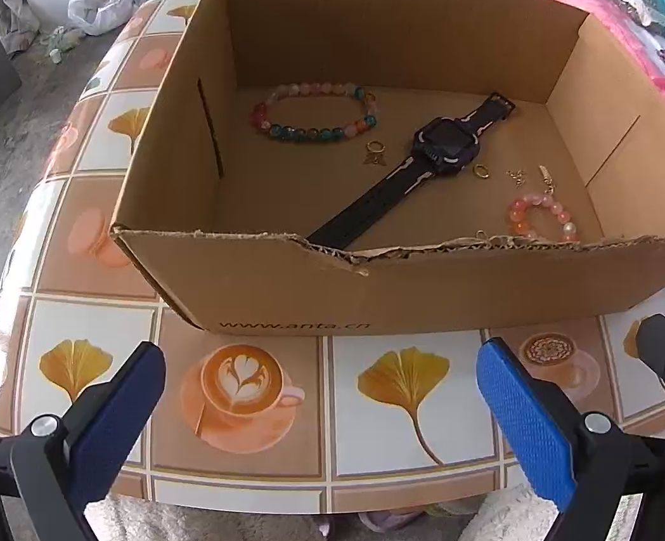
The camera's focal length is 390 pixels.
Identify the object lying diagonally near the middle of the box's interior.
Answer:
It is a black wristwatch with a dark strap.
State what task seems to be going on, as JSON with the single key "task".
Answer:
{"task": "picking up or sorting jewelry and a watch in a cardboard box"}
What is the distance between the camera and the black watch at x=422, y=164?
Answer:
Approx. 26.3 cm
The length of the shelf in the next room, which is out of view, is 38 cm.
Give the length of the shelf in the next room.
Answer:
38 cm
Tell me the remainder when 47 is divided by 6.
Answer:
The remainder is 5.
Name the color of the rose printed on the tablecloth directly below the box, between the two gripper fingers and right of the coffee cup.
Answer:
It's a yellow ginkgo leaf, not a rose.
